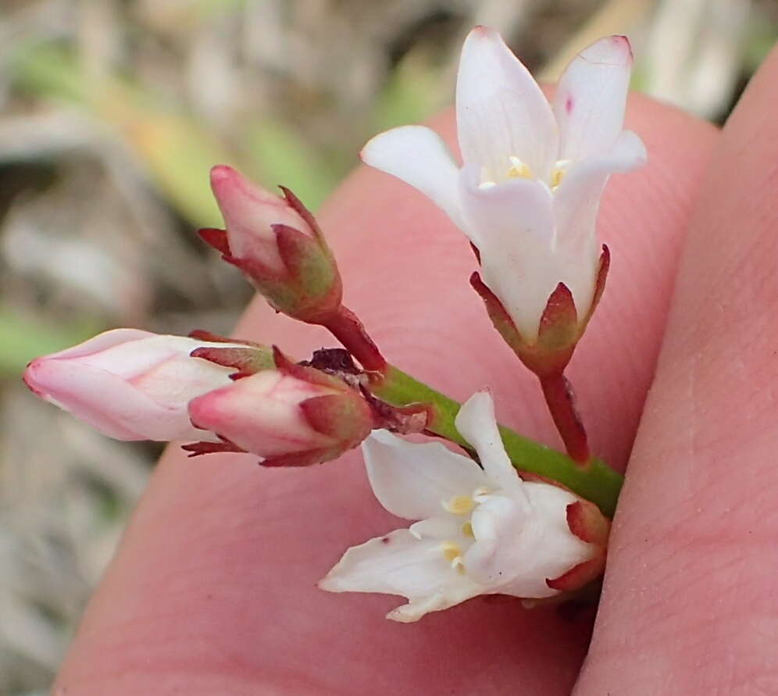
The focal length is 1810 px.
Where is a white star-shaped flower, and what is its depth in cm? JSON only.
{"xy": [525, 167], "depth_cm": 6.3}
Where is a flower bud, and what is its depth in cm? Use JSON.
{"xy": [130, 383], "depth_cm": 5.7}
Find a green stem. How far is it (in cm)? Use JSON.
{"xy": [514, 443], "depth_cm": 6.3}
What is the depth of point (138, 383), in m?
0.057
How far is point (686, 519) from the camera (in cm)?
6.3
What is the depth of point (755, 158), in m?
0.072
